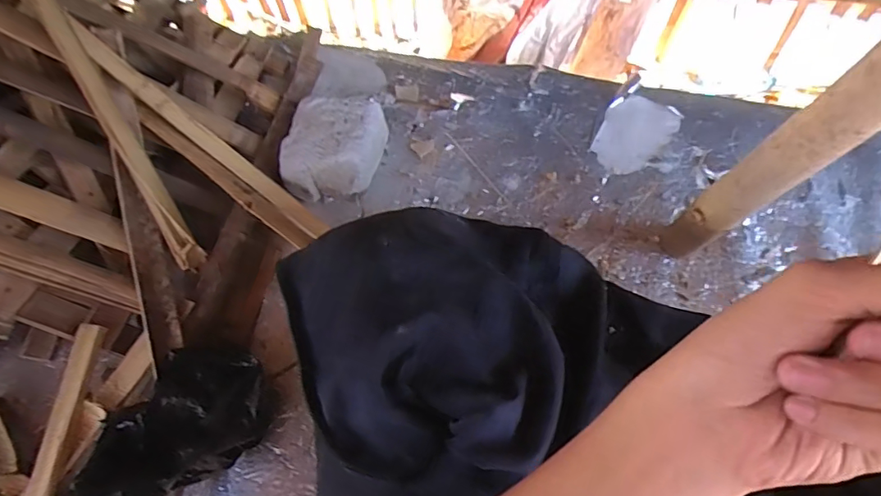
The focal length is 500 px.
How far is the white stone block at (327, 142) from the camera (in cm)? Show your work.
Edges: (280, 147), (386, 147)
Real size ~ 14.8 cm
Size in the image = 386 - 280 = 106 px
Depth = focal length * real size / size in the image = 500 * 14.8 / 106 = 69.8 cm
